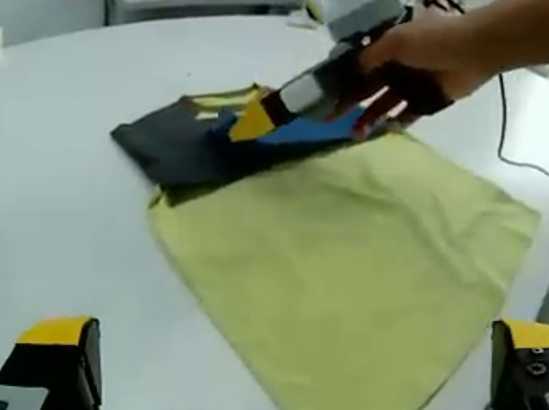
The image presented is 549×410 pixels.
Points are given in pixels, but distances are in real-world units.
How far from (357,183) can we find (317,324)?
172 mm

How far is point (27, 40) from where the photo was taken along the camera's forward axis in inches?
70.17

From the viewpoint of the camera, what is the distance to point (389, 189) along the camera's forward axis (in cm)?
33.4

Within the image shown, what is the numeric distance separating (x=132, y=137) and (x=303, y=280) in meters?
0.239

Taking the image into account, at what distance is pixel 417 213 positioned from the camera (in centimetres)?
30.9

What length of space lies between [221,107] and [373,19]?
0.253 meters

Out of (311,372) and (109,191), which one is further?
(109,191)

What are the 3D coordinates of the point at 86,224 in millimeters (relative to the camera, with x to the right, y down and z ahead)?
(-156, 19, 251)

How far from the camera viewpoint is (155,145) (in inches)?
13.23

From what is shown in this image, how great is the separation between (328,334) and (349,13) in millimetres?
228

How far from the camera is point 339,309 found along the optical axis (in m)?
0.220

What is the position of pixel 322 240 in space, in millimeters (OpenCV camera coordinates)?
(38, 29, 270)

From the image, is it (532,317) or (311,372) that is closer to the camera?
(311,372)

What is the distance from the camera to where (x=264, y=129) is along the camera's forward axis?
0.922 ft

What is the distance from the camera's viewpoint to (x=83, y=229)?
24.7cm

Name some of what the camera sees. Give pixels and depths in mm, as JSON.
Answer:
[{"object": "yellow-green template", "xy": [342, 270], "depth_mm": 247}, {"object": "white bench", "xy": [24, 223], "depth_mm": 239}, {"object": "garment", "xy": [183, 135], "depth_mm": 360}]

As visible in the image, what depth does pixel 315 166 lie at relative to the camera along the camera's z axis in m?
0.354

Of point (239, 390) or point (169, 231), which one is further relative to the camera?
point (169, 231)
